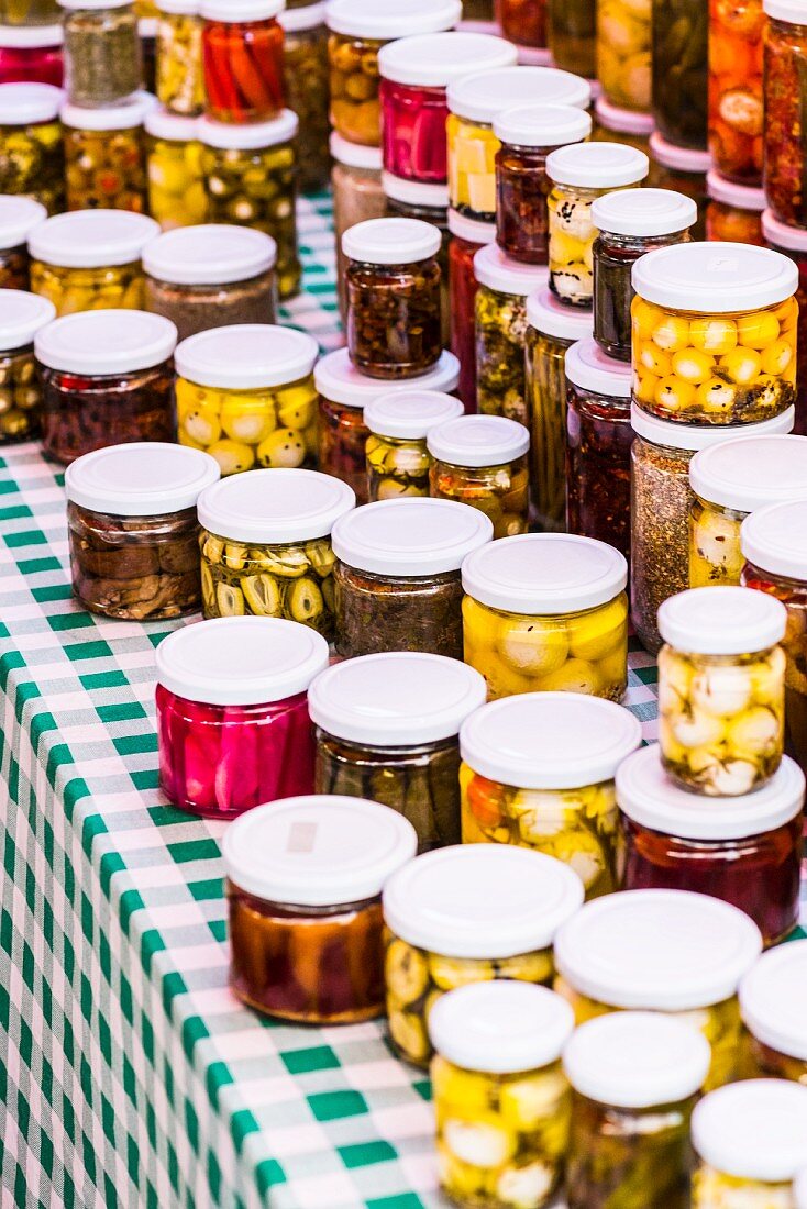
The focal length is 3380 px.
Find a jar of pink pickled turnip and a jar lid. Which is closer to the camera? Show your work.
Jar of pink pickled turnip: pixel (238, 713), depth ≈ 162.7 cm
Jar lid: pixel (658, 951), depth ≈ 140.7 cm
Comparison: 140.7 < 162.7
Answer: jar lid
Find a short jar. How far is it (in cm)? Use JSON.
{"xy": [396, 735], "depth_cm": 155.9}
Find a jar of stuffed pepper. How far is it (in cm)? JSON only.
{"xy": [311, 906], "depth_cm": 146.7}
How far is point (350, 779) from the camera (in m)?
1.574
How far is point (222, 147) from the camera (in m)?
2.192
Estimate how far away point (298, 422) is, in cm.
195.9
